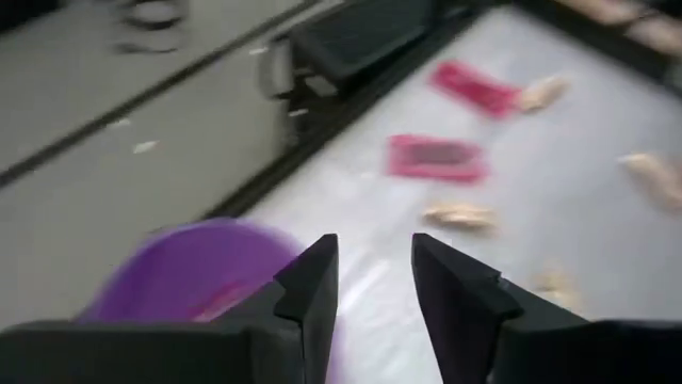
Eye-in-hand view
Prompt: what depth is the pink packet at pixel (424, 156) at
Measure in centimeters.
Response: 40.6 centimeters.

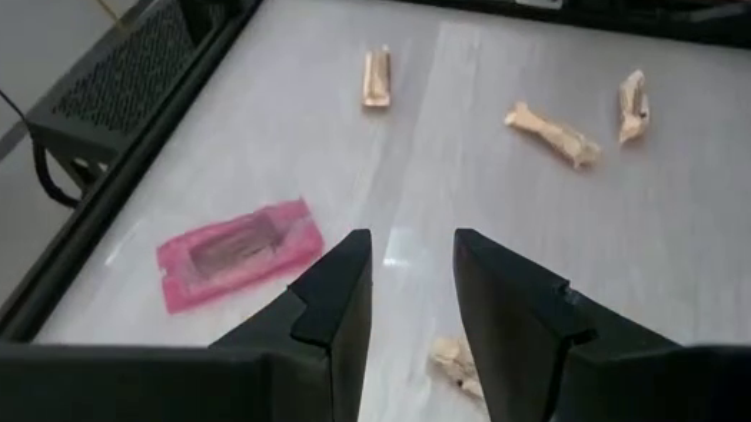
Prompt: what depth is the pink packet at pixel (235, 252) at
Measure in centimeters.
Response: 32.7 centimeters.

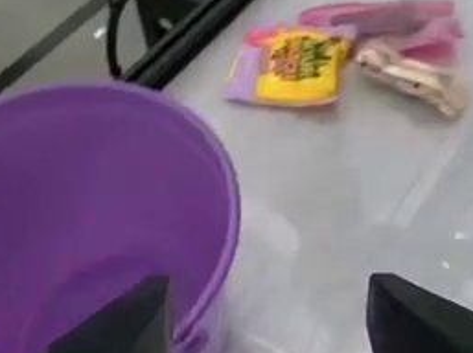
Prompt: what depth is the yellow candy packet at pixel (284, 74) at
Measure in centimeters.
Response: 40.9 centimeters.

